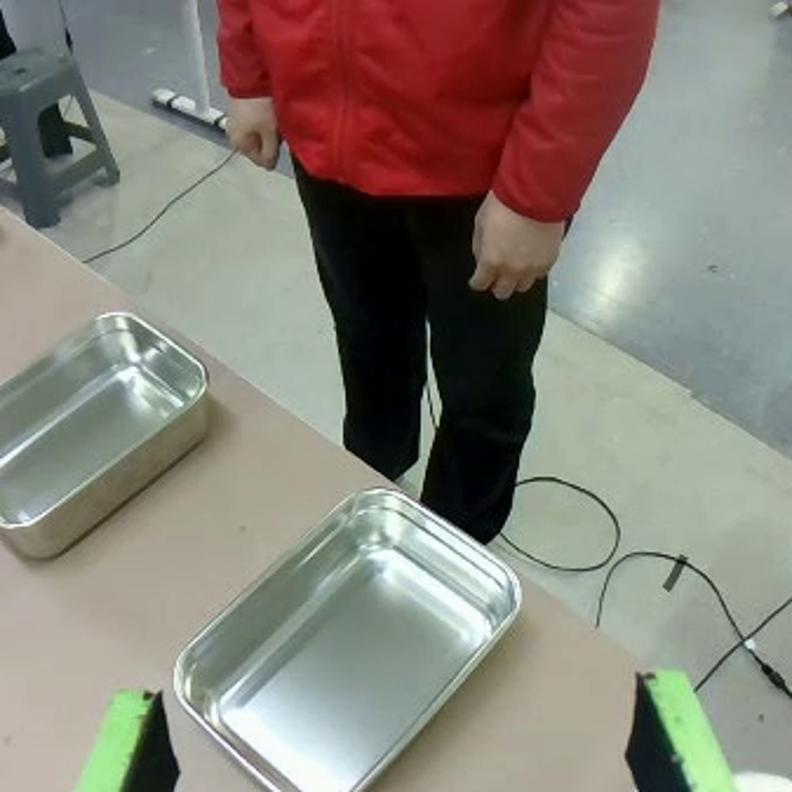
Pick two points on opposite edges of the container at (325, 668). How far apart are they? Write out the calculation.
Physical size ≈ 18.7 cm
Edges: (237, 760), (454, 529)
Size in the image = √((454 - 237)² + (760 - 529)²) = 317 px
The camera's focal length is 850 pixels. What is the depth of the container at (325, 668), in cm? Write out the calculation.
Depth = focal length · physical size / size in the image = 850 · 18.7 / 317 = 50.1 cm
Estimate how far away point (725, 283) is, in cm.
203.4
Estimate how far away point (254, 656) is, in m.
0.504
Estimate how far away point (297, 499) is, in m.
0.585
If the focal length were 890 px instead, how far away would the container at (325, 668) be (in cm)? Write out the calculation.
Depth = focal length · physical size / size in the image = 890 · 18.7 / 317 = 52.5 cm
